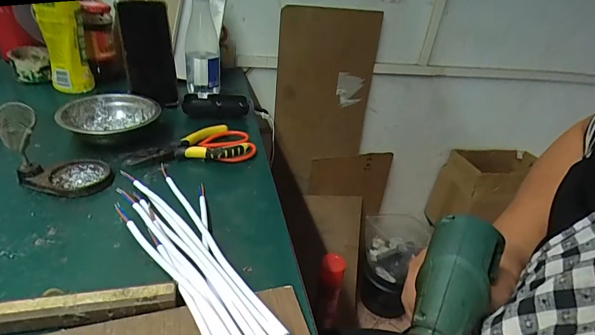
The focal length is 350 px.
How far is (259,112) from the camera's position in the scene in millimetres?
718

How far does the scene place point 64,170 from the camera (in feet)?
1.354

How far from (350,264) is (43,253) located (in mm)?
848

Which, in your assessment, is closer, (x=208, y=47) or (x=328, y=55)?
(x=208, y=47)

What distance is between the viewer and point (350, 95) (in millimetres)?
793

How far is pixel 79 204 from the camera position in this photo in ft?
1.238

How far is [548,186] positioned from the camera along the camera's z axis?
32.1 centimetres

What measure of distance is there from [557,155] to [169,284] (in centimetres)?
37.5

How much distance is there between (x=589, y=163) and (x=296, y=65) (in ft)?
1.848

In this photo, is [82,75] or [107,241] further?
[82,75]

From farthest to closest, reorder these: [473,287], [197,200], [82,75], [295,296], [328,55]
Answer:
1. [328,55]
2. [82,75]
3. [197,200]
4. [295,296]
5. [473,287]

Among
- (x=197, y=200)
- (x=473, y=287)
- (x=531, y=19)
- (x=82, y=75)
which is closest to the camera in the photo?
(x=473, y=287)

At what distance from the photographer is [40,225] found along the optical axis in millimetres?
346

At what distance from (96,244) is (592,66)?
141.4 centimetres

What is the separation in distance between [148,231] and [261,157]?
20.5cm

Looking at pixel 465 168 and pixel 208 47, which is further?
pixel 465 168

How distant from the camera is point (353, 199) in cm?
100.3

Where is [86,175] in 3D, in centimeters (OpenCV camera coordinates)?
(-24.5, 1.0, 41.0)

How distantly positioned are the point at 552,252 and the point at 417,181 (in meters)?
0.835

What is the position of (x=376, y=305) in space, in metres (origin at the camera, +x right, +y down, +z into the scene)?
(0.251, 0.439, 1.126)

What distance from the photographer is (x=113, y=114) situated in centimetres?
51.8

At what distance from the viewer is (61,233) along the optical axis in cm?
34.1

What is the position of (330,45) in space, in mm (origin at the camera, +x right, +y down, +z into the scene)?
(58, -215, 621)
